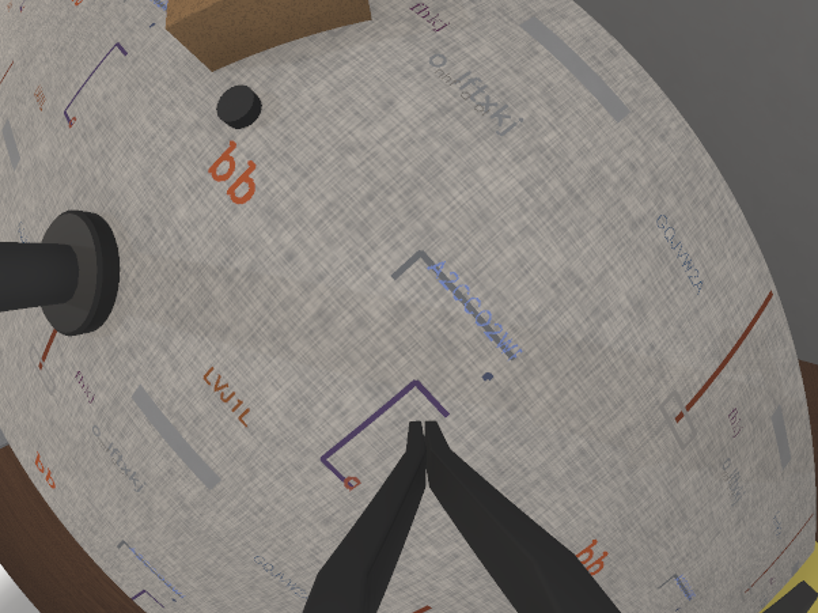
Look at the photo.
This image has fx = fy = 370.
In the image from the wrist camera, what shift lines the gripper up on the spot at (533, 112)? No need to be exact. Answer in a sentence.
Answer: Translate 68 mm right and 155 mm up.
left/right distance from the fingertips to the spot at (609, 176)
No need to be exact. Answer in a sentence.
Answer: I'd say 114 mm right.
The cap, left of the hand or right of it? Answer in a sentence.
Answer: It's left for the cap.
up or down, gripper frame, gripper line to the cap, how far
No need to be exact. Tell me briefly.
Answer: Target offset 159 mm up.
